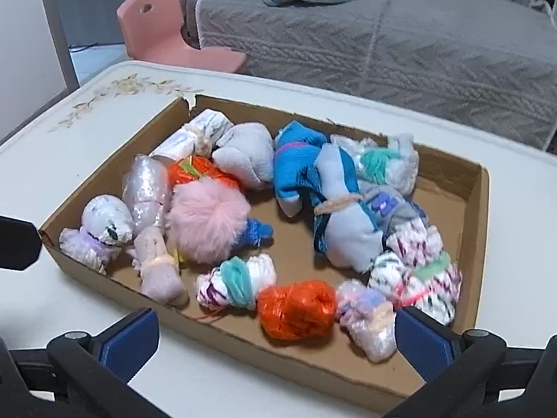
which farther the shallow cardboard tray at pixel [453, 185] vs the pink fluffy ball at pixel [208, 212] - The shallow cardboard tray.
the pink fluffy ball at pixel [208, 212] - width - 1.8 in.
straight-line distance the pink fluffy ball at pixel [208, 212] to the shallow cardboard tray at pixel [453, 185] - 7.6 in.
